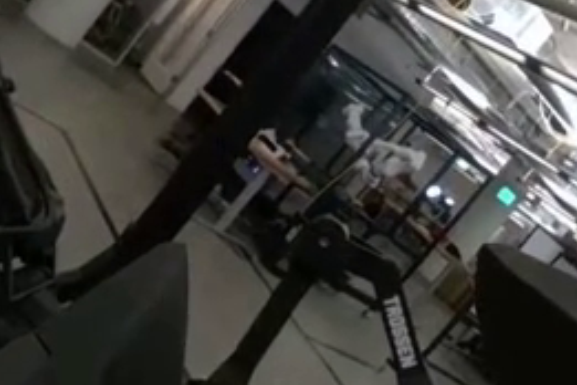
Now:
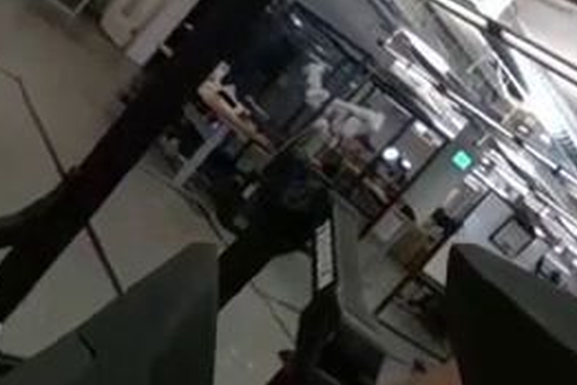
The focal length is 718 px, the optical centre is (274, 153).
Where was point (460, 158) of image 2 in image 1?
[505, 194]
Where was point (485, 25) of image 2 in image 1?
[523, 61]
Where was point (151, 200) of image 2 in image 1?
[193, 245]
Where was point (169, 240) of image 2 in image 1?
[213, 286]
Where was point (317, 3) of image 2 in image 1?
[353, 44]
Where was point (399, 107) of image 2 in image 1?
[440, 144]
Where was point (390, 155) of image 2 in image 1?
[433, 194]
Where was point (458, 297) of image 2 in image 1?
on the gripper
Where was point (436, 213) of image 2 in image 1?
[482, 251]
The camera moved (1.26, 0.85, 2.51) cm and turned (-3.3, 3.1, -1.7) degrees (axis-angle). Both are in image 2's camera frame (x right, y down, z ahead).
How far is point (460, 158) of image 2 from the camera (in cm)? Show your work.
Match in image 1: (505, 194)
Lens distortion: small
With the camera's turn undone = (505, 194) rotated by (3.3, -3.1, 1.7) degrees = (462, 158)
Shift in x = 462 - 460 = 2 px, too small to triangulate
Depth by eye ≈ 554.3 cm
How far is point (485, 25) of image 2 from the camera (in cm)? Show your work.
Match in image 1: (523, 61)
Lens distortion: small
With the camera's turn undone = (523, 61) rotated by (3.3, -3.1, 1.7) degrees = (485, 27)
Shift in y = 27 - 25 = 2 px, too small to triangulate
Depth by eye ≈ 537.3 cm
